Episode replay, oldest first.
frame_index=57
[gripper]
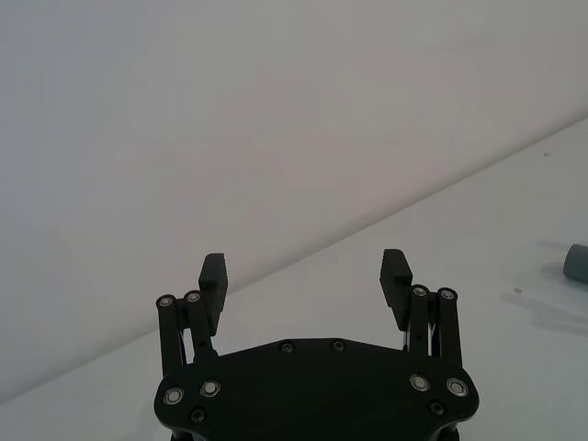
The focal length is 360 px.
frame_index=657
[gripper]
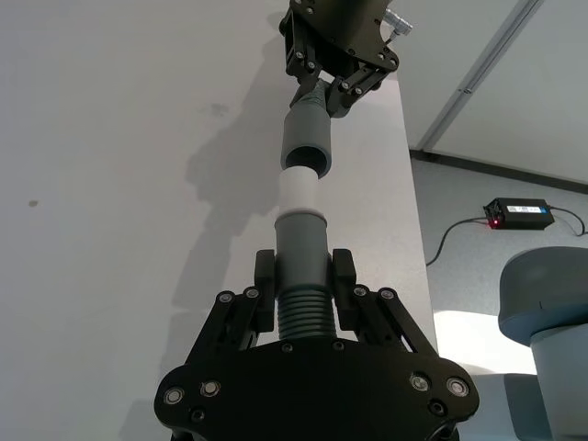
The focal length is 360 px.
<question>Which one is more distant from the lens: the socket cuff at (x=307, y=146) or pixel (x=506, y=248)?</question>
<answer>Checking the socket cuff at (x=307, y=146) against pixel (x=506, y=248), the farther from the camera turns out to be pixel (x=506, y=248).</answer>
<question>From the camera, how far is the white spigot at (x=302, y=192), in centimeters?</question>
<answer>The distance from the camera to the white spigot at (x=302, y=192) is 18.8 centimeters.</answer>
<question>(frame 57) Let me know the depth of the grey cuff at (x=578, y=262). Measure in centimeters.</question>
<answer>The estimated depth of the grey cuff at (x=578, y=262) from the camera is 29.9 centimeters.</answer>
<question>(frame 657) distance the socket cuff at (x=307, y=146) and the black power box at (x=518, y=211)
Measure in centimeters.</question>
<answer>The vector from the socket cuff at (x=307, y=146) to the black power box at (x=518, y=211) has a length of 186.5 centimeters.</answer>
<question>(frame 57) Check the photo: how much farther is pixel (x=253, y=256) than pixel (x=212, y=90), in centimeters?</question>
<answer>Along the optical axis, pixel (x=253, y=256) is offset behind pixel (x=212, y=90) by 8.9 centimeters.</answer>
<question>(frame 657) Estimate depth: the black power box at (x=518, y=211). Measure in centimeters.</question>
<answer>The distance between the lens and the black power box at (x=518, y=211) is 174.5 centimeters.</answer>
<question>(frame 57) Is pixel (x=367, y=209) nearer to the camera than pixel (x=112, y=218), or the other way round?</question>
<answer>Pixel (x=112, y=218) and pixel (x=367, y=209) differ in depth, and the closer of them is pixel (x=112, y=218).</answer>
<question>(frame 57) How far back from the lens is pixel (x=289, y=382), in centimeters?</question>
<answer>The camera sees pixel (x=289, y=382) at a depth of 9.7 centimeters.</answer>
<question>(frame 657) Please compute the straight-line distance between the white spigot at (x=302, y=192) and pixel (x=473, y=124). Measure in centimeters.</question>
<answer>The straight-line distance between the white spigot at (x=302, y=192) and pixel (x=473, y=124) is 170.1 centimeters.</answer>
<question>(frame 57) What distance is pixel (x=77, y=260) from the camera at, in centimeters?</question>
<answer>In camera coordinates, pixel (x=77, y=260) has a depth of 30.1 centimeters.</answer>
